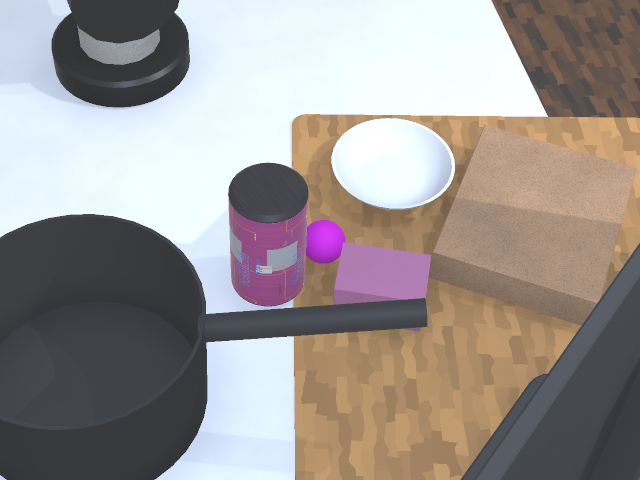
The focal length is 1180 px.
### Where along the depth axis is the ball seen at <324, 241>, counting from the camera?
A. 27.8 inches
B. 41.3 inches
B

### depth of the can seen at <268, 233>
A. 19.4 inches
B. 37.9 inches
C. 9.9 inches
B

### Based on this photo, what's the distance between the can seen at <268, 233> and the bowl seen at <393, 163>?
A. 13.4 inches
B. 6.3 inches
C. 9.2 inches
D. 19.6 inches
C

